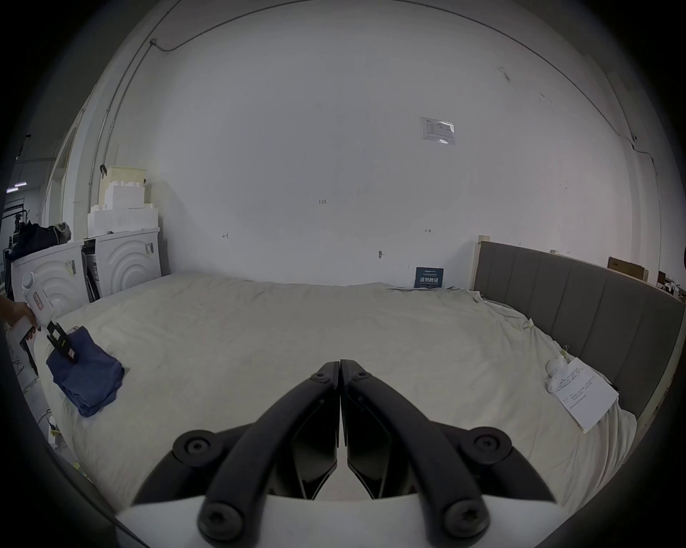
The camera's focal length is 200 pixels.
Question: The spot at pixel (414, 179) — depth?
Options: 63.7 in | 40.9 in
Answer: 40.9 in

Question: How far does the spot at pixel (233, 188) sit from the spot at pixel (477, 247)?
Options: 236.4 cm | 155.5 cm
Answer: 155.5 cm

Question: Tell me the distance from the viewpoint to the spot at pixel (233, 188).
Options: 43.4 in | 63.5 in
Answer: 43.4 in

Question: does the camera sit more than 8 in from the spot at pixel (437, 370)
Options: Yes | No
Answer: Yes

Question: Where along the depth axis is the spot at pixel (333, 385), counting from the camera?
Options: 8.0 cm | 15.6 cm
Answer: 8.0 cm

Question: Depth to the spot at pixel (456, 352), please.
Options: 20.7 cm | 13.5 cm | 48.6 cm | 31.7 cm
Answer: 48.6 cm

